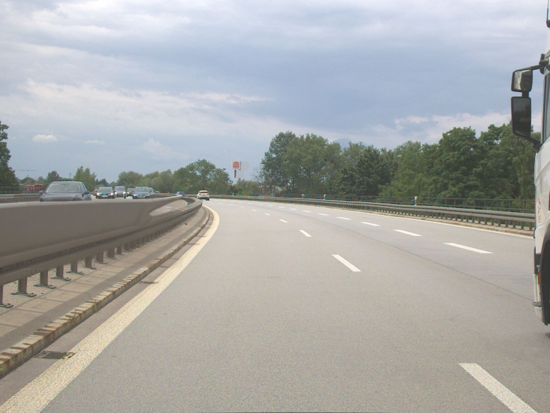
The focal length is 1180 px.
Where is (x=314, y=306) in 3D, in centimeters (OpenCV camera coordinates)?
(51, 130, 1541)

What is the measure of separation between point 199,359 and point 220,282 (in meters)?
8.52

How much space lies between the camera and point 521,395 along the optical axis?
881 centimetres

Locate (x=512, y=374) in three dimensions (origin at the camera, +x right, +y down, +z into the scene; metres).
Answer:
(1.96, 1.38, 9.74)

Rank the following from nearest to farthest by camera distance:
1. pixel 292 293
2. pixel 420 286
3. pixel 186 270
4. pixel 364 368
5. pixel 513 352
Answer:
1. pixel 364 368
2. pixel 513 352
3. pixel 292 293
4. pixel 420 286
5. pixel 186 270

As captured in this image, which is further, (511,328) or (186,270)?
(186,270)

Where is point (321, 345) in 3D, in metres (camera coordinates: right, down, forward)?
(0.46, 1.35, 11.55)

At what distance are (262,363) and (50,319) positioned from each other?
10.4ft

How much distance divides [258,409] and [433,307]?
287 inches

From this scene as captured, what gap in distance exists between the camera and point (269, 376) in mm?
9759

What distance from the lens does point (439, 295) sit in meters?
17.0

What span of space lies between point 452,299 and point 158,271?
666 cm

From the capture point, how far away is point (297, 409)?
327 inches

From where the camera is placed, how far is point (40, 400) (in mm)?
8592

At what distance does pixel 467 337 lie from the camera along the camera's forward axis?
40.2ft

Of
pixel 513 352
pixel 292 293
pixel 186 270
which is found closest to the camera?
pixel 513 352

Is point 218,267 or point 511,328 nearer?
point 511,328

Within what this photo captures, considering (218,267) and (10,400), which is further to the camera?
(218,267)

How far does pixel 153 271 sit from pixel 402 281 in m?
4.32

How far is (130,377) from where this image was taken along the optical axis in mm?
9618

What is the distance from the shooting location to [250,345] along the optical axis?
11581mm

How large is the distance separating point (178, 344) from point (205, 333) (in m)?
0.80

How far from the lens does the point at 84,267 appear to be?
1848 cm
